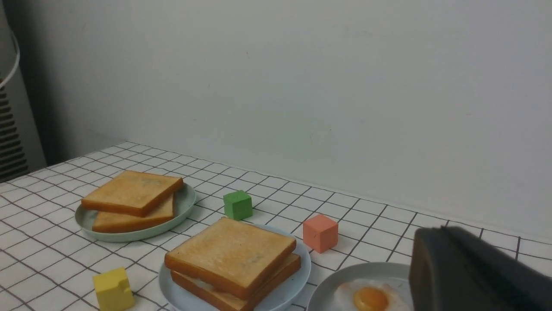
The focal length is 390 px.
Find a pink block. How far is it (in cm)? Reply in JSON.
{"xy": [319, 226], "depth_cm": 53.8}
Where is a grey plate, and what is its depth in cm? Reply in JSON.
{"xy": [388, 272], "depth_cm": 47.9}
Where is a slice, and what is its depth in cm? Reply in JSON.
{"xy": [230, 256], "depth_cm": 46.2}
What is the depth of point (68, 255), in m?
0.550
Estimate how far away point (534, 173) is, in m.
0.529
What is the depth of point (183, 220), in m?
0.617
